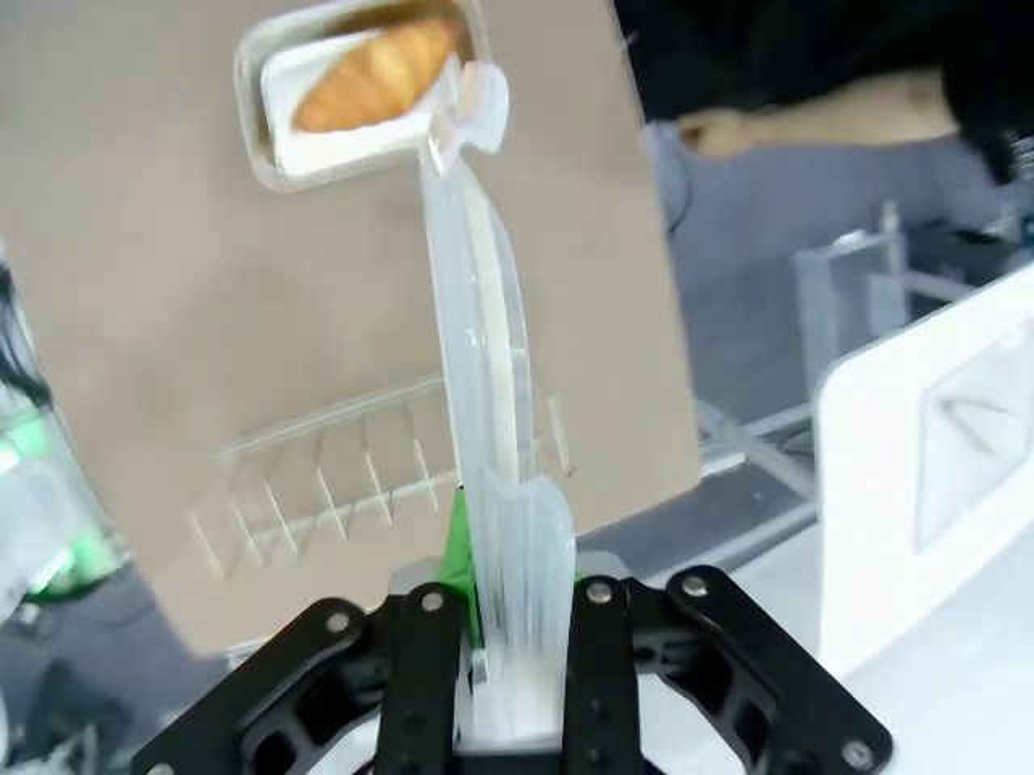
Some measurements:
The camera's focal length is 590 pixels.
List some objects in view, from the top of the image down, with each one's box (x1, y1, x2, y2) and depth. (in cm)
- clear plastic container: [234, 0, 490, 192], 36.6 cm
- croissant: [292, 19, 457, 132], 38.5 cm
- clear plastic container: [793, 205, 911, 392], 161.1 cm
- white wire rack: [186, 375, 574, 578], 50.8 cm

